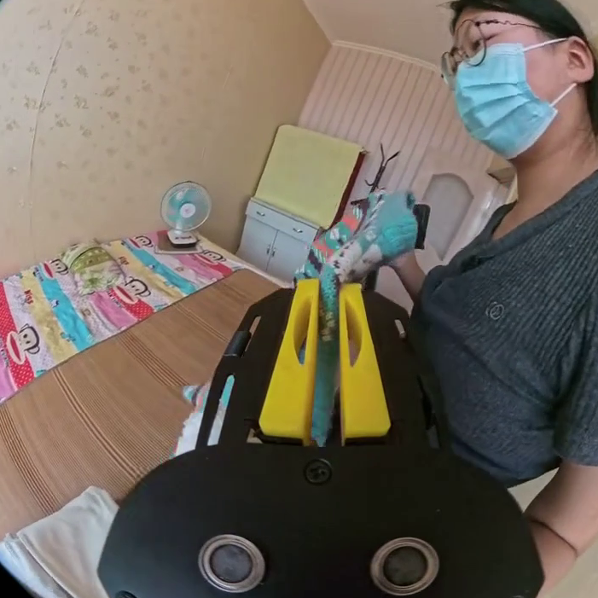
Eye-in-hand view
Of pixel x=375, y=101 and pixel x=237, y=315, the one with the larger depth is pixel x=375, y=101.
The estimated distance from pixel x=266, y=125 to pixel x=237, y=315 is 6.6 feet.
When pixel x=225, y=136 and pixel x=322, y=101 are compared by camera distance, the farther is pixel x=322, y=101.
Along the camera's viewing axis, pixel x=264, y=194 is 8.5 feet out.
